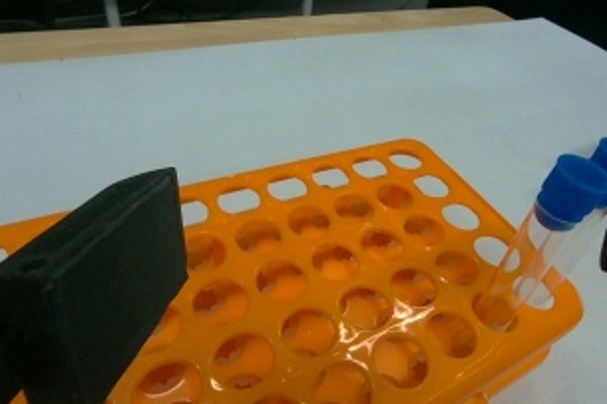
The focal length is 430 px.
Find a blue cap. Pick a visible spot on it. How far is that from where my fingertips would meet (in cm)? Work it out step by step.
Where the fingertips would meet: pixel (389, 198), depth: about 11.4 cm
Blue cap: pixel (580, 184), depth: about 11.9 cm
Ahead = object depth - fingertip depth = 11.9 - 11.4 = 0.5 cm
Right of the fingertips: about 5.3 cm
Down from the fingertips: about -0.4 cm
Distance = sqrt(ahead^2 + right^2 + down^2) = sqrt(0.5^2 + 5.3^2 + (-0.4)^2) = 5.3 cm
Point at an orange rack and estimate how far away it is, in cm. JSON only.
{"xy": [345, 241], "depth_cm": 17.8}
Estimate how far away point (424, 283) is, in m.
0.174
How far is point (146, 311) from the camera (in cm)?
7.4
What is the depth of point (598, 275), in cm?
25.5
